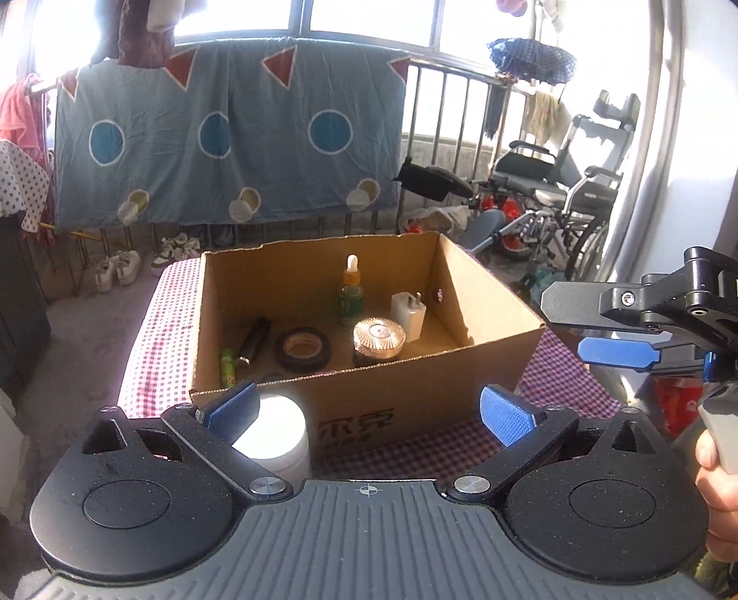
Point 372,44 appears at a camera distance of 1.3 m.
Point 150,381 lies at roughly 0.3 m from the camera.
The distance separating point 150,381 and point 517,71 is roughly 1.7 m.
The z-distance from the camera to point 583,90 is 1.3 m.
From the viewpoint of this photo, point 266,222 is 1.6 m away.
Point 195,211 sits 1.4 m from the camera.
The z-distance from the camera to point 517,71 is 1.2 m.
